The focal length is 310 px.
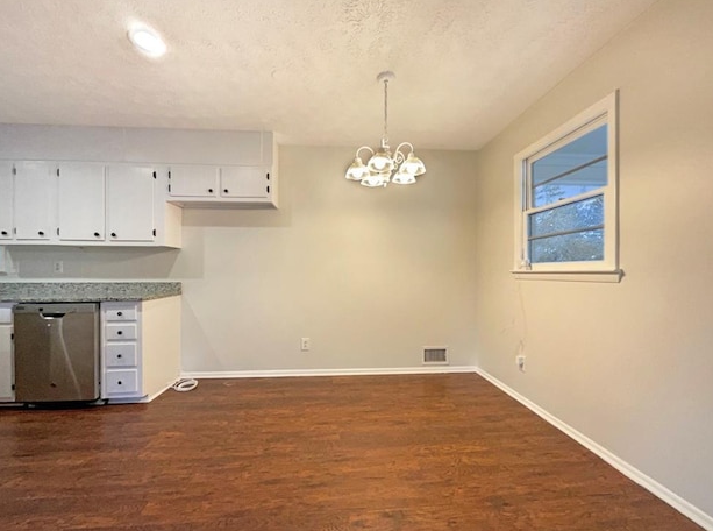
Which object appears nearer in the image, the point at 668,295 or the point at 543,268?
the point at 668,295

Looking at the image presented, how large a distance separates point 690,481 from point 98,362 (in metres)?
3.84

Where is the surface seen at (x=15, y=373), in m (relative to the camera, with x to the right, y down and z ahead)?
(-2.76, 0.87, 2.47)

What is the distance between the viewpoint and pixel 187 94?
2332 millimetres

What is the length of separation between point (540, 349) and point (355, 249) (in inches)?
75.4

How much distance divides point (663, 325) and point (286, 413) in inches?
94.3

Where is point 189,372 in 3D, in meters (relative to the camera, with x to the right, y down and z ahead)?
(-1.75, 1.11, 3.21)

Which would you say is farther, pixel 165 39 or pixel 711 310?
pixel 165 39

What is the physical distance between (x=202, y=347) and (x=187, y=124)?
7.15ft

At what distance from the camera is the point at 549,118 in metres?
2.36

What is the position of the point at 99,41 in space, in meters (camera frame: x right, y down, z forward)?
(-1.48, -1.28, 1.79)

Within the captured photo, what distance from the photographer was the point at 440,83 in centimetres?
222

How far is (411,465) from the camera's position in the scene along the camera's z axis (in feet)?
5.89

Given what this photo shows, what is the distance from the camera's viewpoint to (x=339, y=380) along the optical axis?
3.19 metres

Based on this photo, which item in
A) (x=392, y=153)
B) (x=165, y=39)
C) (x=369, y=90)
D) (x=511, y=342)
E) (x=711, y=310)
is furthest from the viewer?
(x=392, y=153)

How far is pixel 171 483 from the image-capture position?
1.62 m

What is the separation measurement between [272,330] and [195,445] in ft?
4.65

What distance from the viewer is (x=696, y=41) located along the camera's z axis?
1.44 metres

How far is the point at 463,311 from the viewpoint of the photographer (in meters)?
3.50

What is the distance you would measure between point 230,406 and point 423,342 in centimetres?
202

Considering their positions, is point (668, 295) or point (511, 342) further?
point (511, 342)

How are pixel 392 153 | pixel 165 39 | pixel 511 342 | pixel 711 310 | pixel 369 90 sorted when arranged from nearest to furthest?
pixel 711 310, pixel 165 39, pixel 369 90, pixel 511 342, pixel 392 153

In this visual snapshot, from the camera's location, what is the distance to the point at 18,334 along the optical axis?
246 cm
